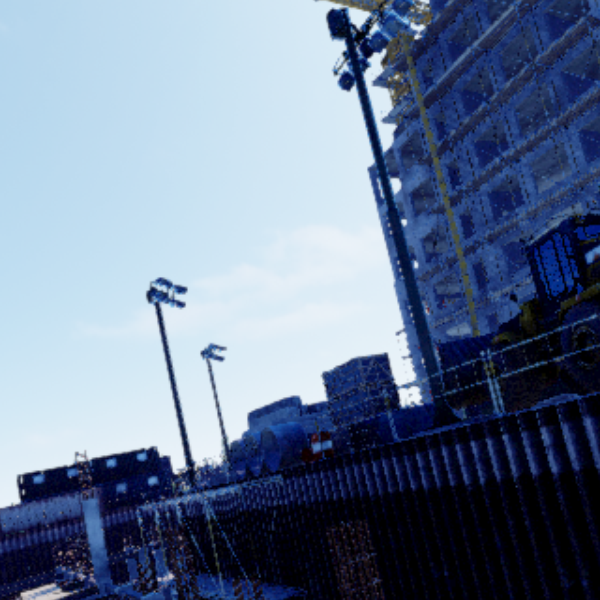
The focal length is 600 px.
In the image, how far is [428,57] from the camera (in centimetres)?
4548

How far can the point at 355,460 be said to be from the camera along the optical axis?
16342 millimetres

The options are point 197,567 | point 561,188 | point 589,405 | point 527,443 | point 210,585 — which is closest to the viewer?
point 589,405

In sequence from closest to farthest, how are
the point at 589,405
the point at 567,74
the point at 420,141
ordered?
the point at 589,405 < the point at 567,74 < the point at 420,141

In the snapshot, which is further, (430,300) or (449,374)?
(430,300)

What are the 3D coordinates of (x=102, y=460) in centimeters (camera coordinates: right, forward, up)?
(-1856, 5900, -1572)

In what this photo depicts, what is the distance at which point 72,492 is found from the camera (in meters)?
54.7

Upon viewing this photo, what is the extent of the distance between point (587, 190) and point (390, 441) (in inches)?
1039

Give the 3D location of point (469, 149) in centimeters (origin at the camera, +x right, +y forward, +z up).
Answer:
(1264, 4437, 1077)

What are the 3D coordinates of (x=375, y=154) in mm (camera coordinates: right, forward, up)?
(2068, 15982, 3638)

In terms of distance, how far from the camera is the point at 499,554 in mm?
11543

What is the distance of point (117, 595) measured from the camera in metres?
25.0

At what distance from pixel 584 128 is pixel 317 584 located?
31130mm

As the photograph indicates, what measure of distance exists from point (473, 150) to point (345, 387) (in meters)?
31.1

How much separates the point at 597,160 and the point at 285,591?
30.0 m

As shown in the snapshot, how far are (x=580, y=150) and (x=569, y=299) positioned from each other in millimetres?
27361

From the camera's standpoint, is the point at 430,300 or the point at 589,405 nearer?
the point at 589,405

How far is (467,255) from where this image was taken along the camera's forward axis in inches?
1767

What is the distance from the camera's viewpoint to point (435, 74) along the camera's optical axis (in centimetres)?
4728

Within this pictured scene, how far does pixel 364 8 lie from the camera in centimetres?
7074

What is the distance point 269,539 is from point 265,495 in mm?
1698

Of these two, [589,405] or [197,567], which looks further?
[197,567]

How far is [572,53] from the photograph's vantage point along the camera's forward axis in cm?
3648
